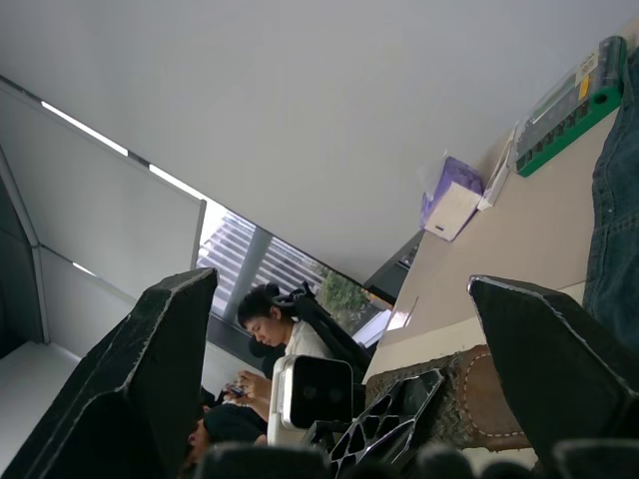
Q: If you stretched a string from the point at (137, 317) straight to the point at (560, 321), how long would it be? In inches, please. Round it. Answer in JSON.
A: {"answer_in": 3}
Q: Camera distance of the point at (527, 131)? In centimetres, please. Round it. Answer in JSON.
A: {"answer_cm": 54}
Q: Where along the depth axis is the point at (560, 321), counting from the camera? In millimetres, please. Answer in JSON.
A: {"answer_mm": 70}
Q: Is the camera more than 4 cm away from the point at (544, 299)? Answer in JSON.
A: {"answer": true}
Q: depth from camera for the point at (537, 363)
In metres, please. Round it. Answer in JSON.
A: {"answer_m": 0.08}
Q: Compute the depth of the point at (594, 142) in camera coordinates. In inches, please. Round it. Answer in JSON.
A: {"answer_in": 16}
